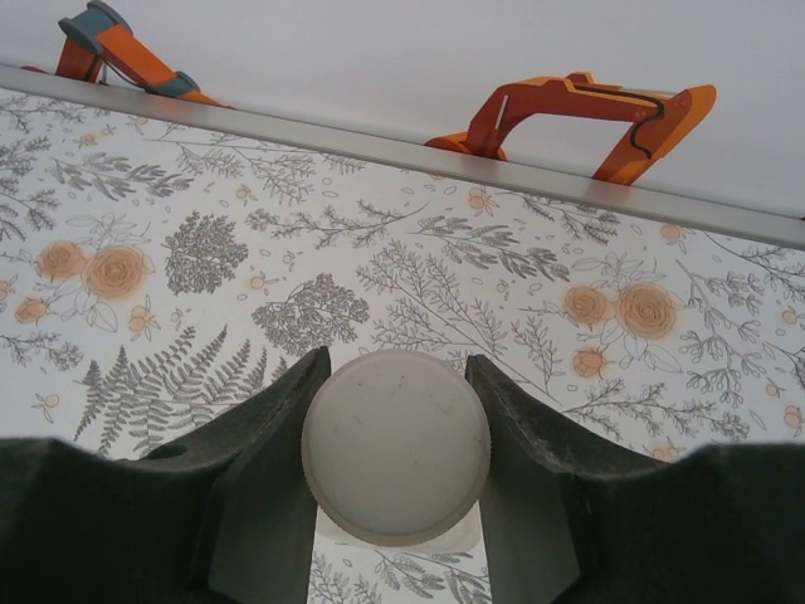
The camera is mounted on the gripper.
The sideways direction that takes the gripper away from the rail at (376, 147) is right.
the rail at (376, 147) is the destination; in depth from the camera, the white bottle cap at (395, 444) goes farther
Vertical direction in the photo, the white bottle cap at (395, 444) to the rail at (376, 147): up.
